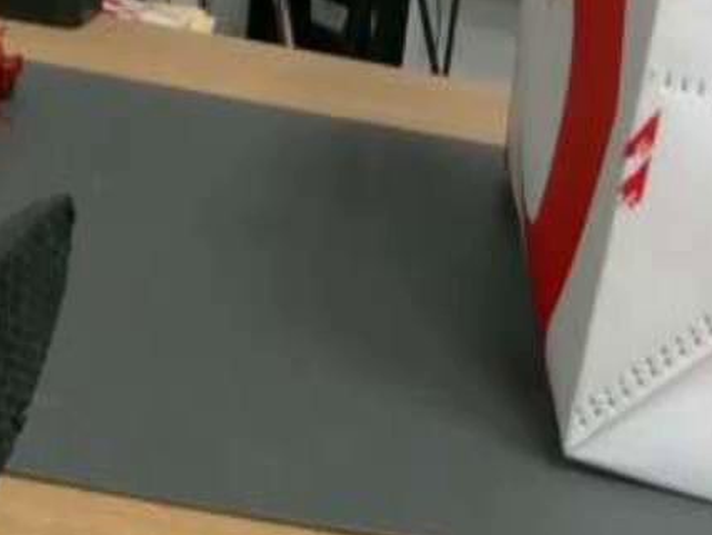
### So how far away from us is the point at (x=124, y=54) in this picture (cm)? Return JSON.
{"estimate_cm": 66.2}

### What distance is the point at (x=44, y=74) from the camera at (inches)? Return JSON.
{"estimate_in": 22.2}

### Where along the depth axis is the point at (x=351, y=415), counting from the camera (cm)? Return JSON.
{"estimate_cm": 26.3}

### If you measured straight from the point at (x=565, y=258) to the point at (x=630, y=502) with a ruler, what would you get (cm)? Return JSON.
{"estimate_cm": 6.2}

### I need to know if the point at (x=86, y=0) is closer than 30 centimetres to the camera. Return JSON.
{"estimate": false}

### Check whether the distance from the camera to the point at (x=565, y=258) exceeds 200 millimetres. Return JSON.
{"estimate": true}

